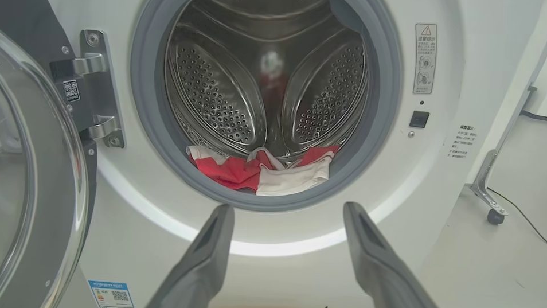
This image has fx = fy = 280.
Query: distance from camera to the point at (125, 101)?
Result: The camera is 0.359 m from the point at (125, 101).
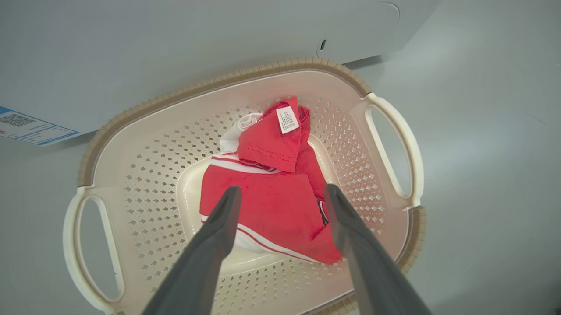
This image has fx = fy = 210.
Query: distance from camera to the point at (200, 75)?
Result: The camera is 0.256 m from the point at (200, 75).
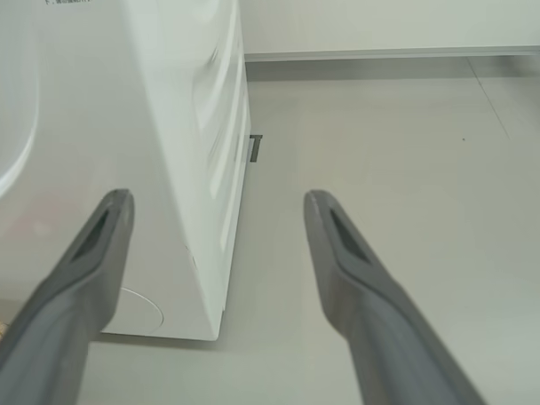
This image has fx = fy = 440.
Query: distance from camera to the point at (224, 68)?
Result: The camera is 0.578 m from the point at (224, 68).
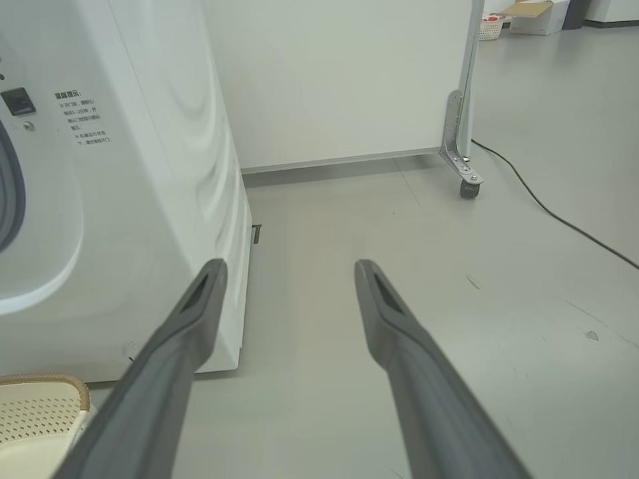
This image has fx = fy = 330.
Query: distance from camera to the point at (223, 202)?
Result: The camera is 0.595 m from the point at (223, 202).
